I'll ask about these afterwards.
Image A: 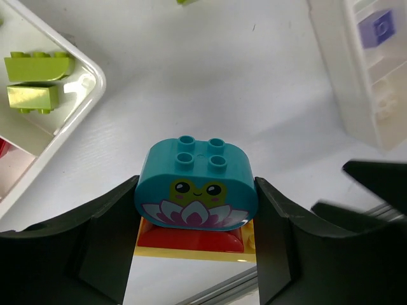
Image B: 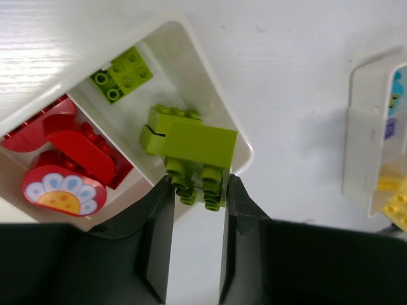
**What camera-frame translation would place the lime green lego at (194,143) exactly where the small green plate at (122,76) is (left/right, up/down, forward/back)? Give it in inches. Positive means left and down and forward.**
[+2.6, -2.5, +4.2]

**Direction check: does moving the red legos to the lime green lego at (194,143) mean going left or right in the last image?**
right

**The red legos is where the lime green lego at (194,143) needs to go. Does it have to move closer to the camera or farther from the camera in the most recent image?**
farther

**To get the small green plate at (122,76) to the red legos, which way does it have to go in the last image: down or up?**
down

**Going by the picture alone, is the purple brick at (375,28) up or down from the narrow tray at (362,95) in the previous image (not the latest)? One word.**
up

